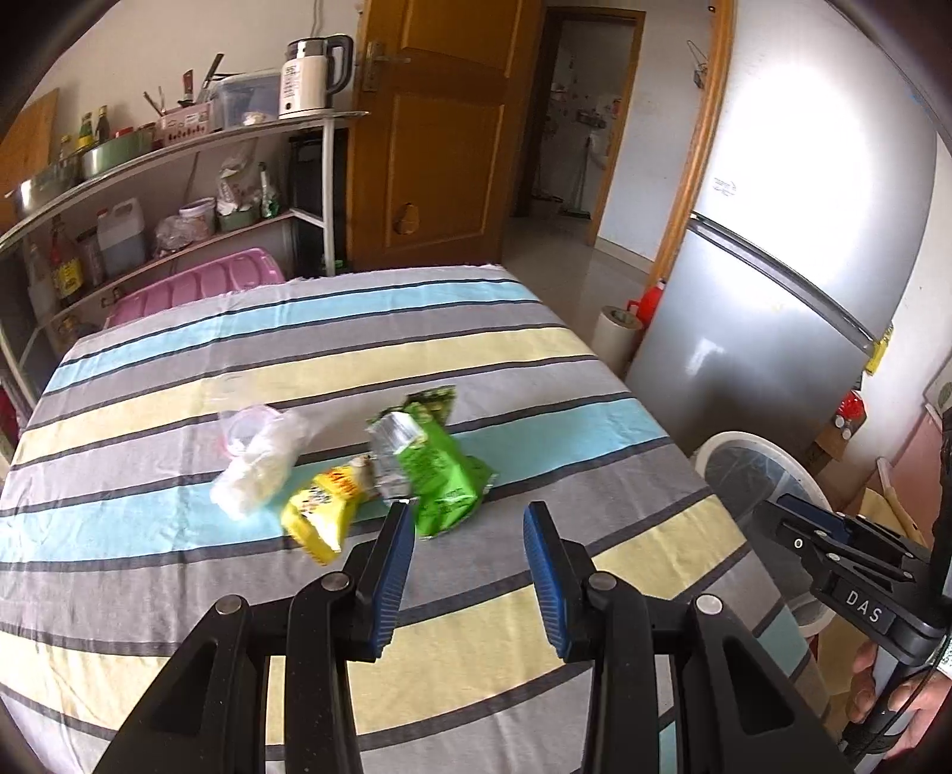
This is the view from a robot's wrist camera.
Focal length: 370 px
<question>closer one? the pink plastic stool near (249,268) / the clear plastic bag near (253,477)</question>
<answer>The clear plastic bag</answer>
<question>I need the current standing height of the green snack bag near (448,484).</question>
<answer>4.5 cm</answer>
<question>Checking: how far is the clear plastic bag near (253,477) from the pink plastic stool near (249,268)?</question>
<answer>90.5 cm</answer>
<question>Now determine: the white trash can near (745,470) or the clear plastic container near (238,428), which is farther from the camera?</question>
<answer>The white trash can</answer>
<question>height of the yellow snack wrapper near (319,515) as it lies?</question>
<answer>2.4 cm</answer>
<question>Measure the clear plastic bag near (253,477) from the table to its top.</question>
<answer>2.5 cm</answer>
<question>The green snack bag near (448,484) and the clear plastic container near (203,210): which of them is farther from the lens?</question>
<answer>The clear plastic container</answer>
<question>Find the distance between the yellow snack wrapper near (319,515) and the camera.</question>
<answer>15.6 cm</answer>
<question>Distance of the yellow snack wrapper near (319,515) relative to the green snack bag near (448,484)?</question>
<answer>6.4 cm</answer>
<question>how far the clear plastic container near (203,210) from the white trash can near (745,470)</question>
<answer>140.5 cm</answer>
